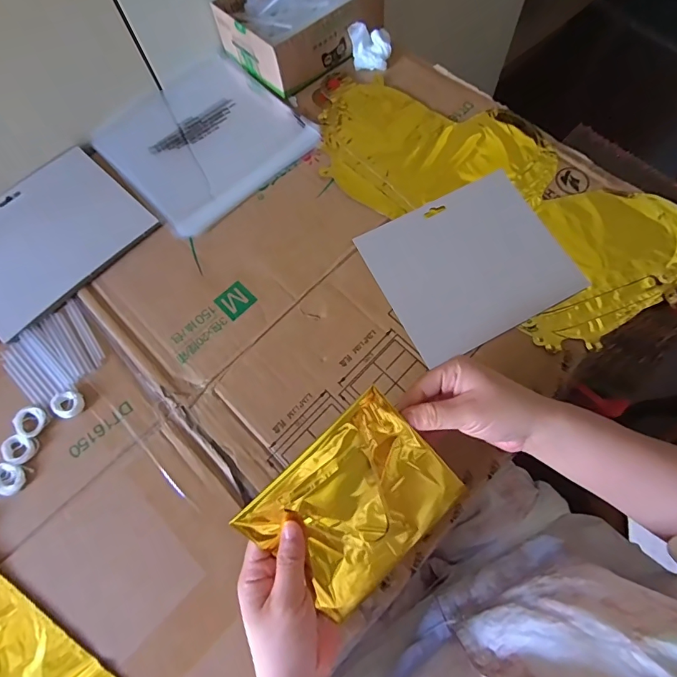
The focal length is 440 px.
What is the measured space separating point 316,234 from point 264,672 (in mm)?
378

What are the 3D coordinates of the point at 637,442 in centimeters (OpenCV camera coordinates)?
(22.7, 7.8, 32.7)

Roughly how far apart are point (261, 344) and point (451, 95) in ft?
1.32

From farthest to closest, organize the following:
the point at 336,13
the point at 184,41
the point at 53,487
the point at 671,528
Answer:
1. the point at 184,41
2. the point at 336,13
3. the point at 53,487
4. the point at 671,528

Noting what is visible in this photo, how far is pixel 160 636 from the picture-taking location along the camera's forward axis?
0.37 metres

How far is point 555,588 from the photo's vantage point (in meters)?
0.34

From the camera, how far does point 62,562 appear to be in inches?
15.35

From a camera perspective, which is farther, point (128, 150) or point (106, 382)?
point (128, 150)

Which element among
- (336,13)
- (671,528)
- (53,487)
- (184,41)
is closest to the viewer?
(671,528)

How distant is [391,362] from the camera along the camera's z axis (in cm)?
43.1

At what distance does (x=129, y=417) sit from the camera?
0.43 meters

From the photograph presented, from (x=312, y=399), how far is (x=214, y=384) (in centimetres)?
9.6

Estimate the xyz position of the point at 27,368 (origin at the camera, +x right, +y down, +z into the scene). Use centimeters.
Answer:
(-30.7, 2.8, 44.7)

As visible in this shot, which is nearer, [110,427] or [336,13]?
[110,427]

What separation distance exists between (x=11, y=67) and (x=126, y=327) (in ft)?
1.23

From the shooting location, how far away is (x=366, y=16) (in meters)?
0.54

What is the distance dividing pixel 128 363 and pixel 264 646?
27.7cm

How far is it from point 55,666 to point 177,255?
0.37 m

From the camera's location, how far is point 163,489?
1.327 ft

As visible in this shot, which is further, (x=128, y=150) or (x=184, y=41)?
(x=184, y=41)

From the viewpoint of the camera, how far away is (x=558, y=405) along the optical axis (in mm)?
326

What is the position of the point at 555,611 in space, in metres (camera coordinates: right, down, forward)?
(0.152, 0.190, 0.311)

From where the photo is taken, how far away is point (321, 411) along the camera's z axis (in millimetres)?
420
